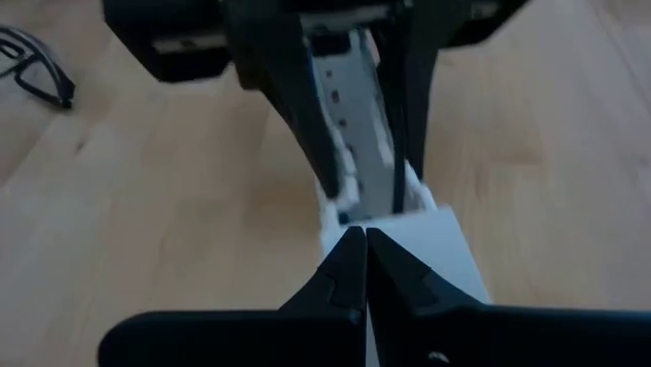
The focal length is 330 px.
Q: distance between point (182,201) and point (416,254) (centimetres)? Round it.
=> Roughly 15 cm
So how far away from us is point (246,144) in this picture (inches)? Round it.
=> Roughly 9 in
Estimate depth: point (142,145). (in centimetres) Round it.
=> Roughly 24 cm
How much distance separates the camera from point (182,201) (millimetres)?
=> Roughly 205 mm
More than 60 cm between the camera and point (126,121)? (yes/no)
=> No
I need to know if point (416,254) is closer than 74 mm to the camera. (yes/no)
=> No
